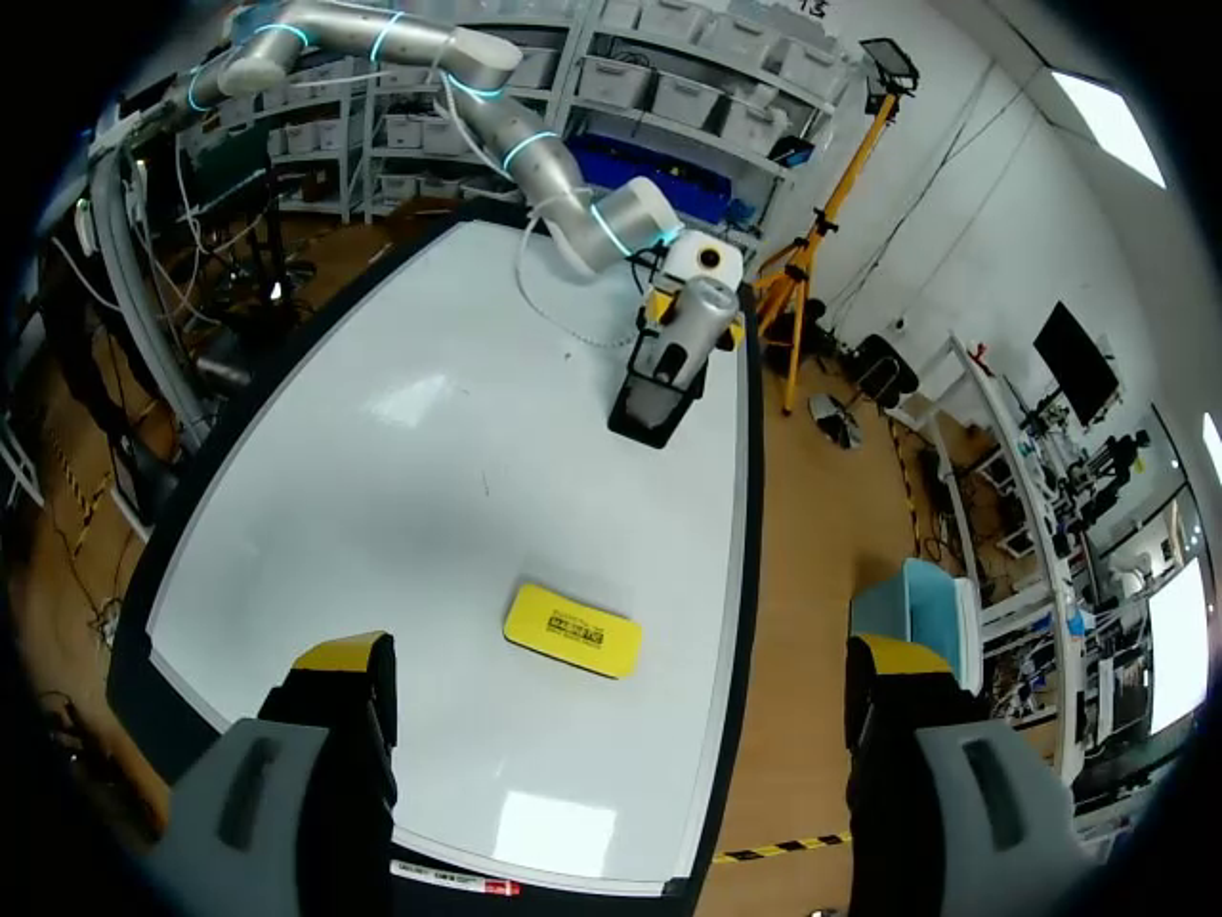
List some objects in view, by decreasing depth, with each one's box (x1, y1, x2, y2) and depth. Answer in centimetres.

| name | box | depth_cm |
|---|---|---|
| yellow tripod | [752, 92, 897, 415] | 179.3 |
| white storage bin | [380, 174, 420, 201] | 173.6 |
| white storage bin | [420, 176, 460, 199] | 170.6 |
| blue storage crate | [567, 134, 731, 224] | 150.7 |
| light blue bin | [850, 558, 964, 682] | 123.8 |
| yellow whiteboard eraser | [504, 585, 642, 678] | 30.1 |

